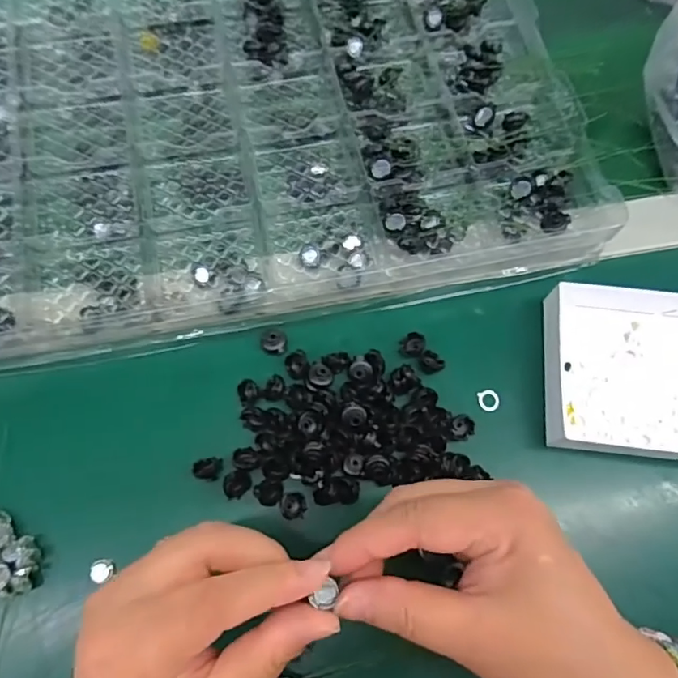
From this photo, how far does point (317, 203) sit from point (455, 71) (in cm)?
15.0

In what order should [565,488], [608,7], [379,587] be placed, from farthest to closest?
1. [608,7]
2. [565,488]
3. [379,587]

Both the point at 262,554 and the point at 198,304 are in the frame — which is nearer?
the point at 262,554

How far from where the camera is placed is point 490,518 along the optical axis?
18.4cm

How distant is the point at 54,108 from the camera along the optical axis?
384 millimetres

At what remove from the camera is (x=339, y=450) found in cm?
31.0

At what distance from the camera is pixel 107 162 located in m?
0.368

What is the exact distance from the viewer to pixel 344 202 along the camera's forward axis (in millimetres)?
362

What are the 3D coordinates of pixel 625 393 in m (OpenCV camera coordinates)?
(0.178, 0.035, 0.332)

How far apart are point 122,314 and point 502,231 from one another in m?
0.245

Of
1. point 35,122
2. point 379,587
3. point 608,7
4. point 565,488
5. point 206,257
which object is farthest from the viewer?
point 608,7

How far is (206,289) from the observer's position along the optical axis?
0.334 metres

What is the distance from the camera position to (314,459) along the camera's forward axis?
29.7 cm

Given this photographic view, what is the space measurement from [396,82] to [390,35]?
40 millimetres

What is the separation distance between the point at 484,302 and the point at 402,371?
0.080 metres

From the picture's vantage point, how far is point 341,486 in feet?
0.969

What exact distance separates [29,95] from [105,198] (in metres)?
0.102

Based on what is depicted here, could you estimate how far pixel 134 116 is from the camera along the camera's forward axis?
37.9 cm

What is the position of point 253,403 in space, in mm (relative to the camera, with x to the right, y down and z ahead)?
(-51, 39, 316)

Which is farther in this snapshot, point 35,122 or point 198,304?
point 35,122

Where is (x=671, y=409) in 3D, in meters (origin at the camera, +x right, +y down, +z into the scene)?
(0.206, 0.044, 0.329)

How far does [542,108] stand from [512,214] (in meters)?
0.087
